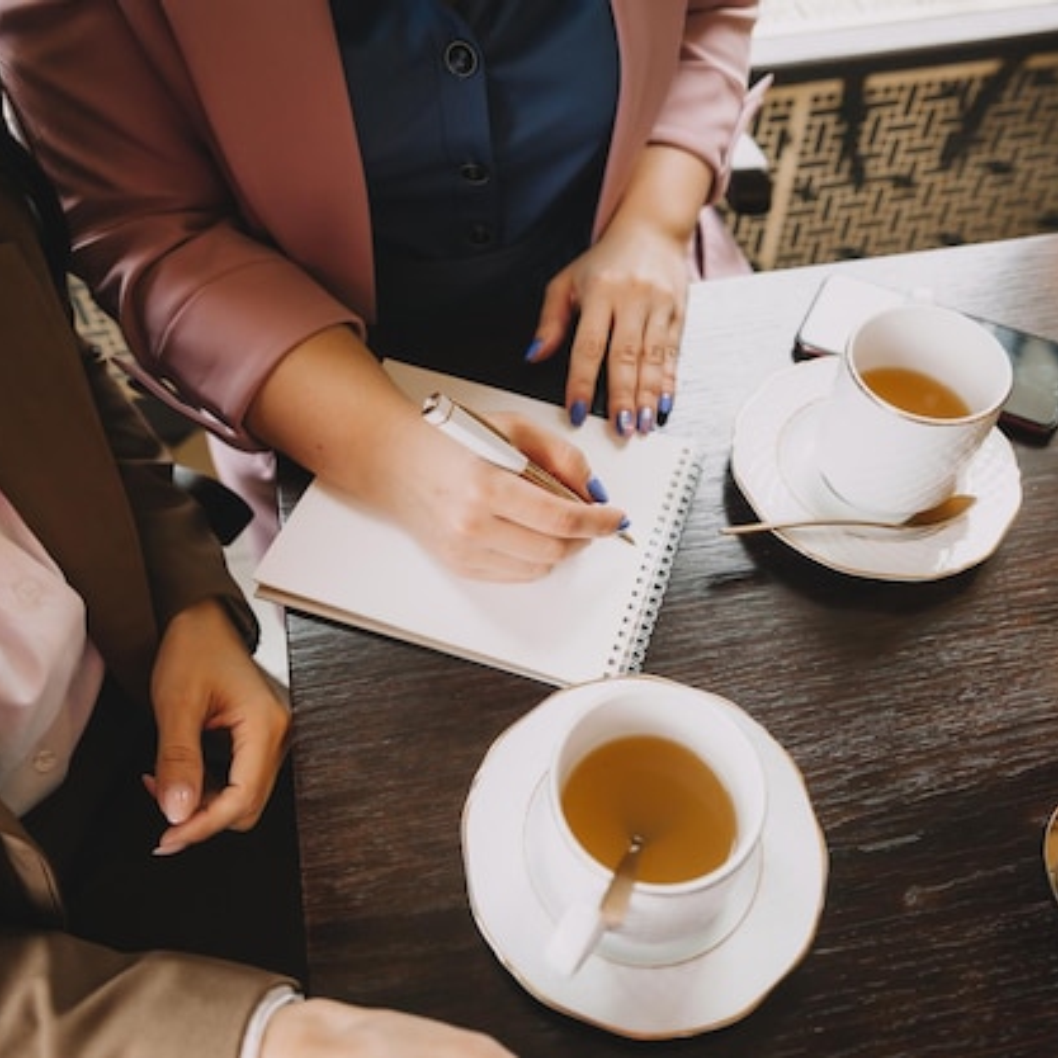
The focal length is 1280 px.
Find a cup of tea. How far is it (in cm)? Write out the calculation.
Location: (655, 805)
Edge pixels: (615, 960), (681, 686)
Apparent size = sqrt((681 - 615)^2 + (960 - 686)^2) = 282 px
Real size: about 10.5 cm
Depth = focal length * real size / apparent size = 1280 * 10.5 / 282 = 47.7 cm
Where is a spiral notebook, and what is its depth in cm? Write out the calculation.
Location: (475, 610)
Edge pixels: (257, 574), (673, 549)
Apparent size = sqrt((673 - 257)^2 + (574 - 549)^2) = 417 px
Real size: about 18.7 cm
Depth = focal length * real size / apparent size = 1280 * 18.7 / 417 = 57.4 cm
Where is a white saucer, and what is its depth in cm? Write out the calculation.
Location: (610, 980)
Edge pixels: (463, 830), (805, 950)
Apparent size = sqrt((805 - 463)^2 + (950 - 830)^2) = 362 px
Real size: about 13.9 cm
Depth = focal length * real size / apparent size = 1280 * 13.9 / 362 = 49.1 cm
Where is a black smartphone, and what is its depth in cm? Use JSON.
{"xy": [1021, 346], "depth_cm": 65.8}
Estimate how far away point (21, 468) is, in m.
0.564
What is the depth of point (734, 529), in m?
0.597
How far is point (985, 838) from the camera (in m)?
0.520
